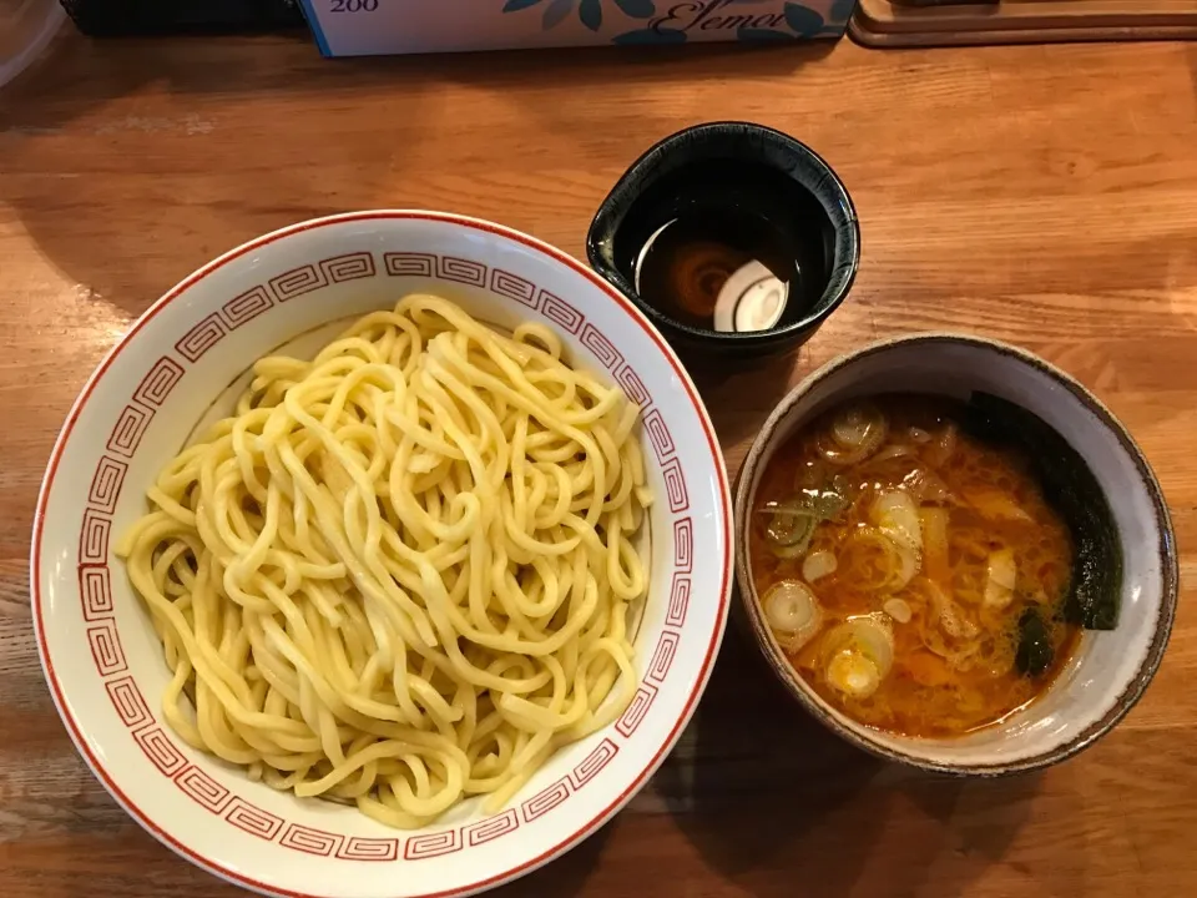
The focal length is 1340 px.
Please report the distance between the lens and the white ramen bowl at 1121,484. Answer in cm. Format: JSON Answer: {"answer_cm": 45.5}
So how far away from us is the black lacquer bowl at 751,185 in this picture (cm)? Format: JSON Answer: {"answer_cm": 52.4}
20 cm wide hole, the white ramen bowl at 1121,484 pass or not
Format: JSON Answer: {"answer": true}
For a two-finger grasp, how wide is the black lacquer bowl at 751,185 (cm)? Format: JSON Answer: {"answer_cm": 9.8}
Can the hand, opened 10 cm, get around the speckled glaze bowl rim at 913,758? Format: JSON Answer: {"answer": false}
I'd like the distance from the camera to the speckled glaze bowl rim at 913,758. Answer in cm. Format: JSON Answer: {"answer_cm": 42.2}
